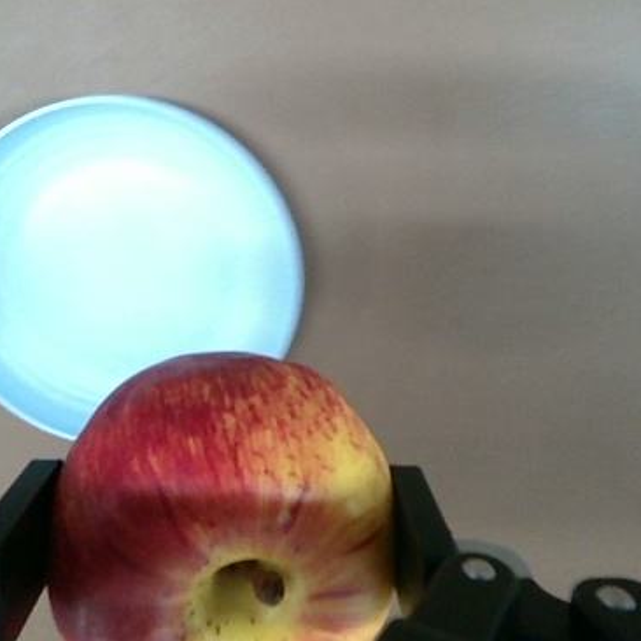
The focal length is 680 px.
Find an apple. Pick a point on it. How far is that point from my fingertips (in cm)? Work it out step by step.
Where the fingertips would meet: pixel (225, 514), depth ≈ 16.4 cm
Apple: pixel (221, 508), depth ≈ 11.7 cm
Forward = object depth - fingertip depth = 11.7 - 16.4 = -4.7 cm
Right of the fingertips ≈ 0.2 cm
Down from the fingertips ≈ -1.9 cm
Straight-line distance = √(forward² + right² + down²) = √((-4.7)² + 0.2² + (-1.9)²) = 5.1 cm
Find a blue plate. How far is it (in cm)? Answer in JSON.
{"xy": [112, 240], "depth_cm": 38.4}
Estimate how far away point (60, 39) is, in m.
0.36
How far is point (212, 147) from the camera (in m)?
0.36
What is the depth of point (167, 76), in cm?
36.7
